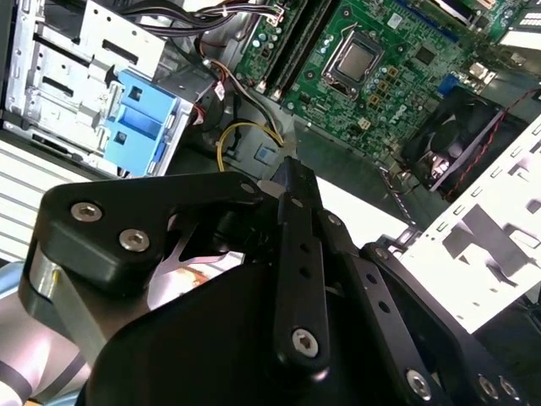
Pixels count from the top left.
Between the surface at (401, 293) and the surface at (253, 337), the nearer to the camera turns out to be the surface at (253, 337).
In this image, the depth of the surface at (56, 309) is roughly 3.1 in.
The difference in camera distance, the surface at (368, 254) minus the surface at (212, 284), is 1.5 in.
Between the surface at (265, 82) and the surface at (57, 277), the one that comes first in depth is the surface at (57, 277).
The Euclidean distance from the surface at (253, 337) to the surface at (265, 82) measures 14.7 in.
